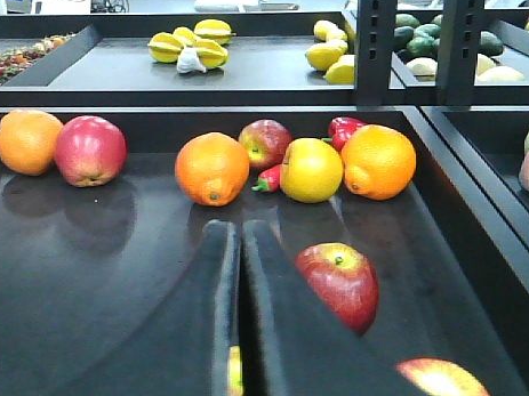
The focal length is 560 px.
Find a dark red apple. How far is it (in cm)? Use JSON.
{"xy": [335, 268], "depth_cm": 46.5}
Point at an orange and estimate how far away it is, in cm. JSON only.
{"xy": [213, 162], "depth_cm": 68.8}
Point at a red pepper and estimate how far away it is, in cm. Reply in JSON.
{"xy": [269, 179], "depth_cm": 74.0}
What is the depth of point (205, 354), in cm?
6.7
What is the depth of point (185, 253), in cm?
62.5
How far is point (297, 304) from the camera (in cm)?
8.2
